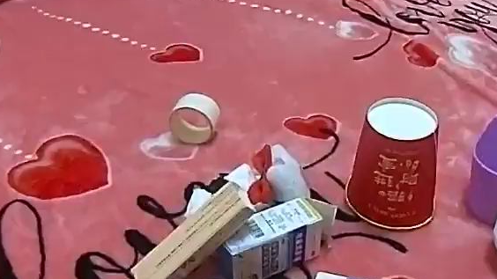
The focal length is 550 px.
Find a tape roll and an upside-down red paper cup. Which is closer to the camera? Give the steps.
Tape roll: pixel (196, 119), depth ≈ 46.7 cm
Upside-down red paper cup: pixel (396, 167), depth ≈ 37.0 cm
Compare the depths: 37.0 < 46.7
Answer: upside-down red paper cup
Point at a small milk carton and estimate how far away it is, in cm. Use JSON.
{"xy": [275, 249], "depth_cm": 34.9}
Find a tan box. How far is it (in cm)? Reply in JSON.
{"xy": [193, 240], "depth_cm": 32.7}
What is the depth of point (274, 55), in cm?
62.5
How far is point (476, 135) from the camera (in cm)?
51.3
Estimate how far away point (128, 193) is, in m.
0.411
